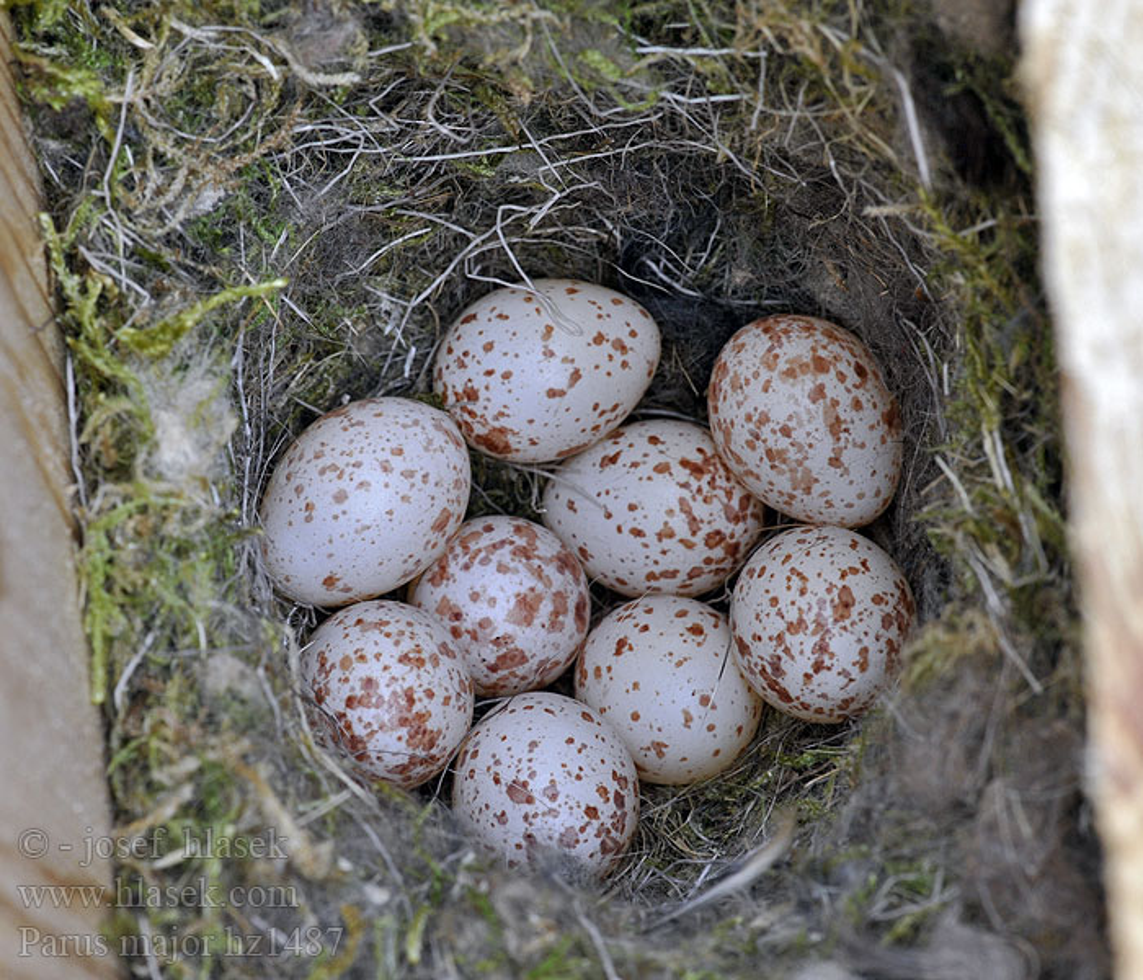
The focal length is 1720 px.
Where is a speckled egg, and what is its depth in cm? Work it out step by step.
Pixel: (546, 368)
Endpoints: (441, 397), (658, 335)
Apparent span = √((658 − 441)² + (397 − 335)²) = 226 px
Physical span ≈ 1.7 cm
Distance from the camera = focal length × physical span / apparent span = 1720 × 1.7 / 226 = 12.9 cm
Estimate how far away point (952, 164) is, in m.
0.107
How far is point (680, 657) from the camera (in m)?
0.127
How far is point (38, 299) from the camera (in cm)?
10.7
